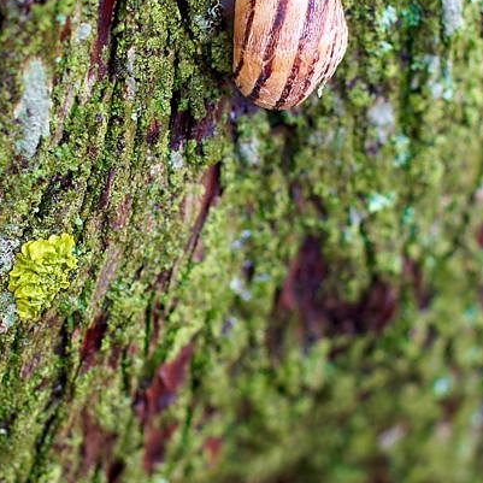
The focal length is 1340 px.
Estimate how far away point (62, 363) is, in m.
0.183
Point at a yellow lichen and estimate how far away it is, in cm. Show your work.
Pixel: (40, 274)
Edge pixels: (19, 317), (64, 233)
Apparent size = sqrt((64 - 19)^2 + (317 - 233)^2) = 95 px
Real size ≈ 1.2 cm
Distance from the camera = focal length * real size / apparent size = 1340 * 1.2 / 95 = 16.9 cm
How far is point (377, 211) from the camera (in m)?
0.199
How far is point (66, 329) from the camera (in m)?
0.180
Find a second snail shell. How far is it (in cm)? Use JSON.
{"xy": [286, 23], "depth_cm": 16.4}
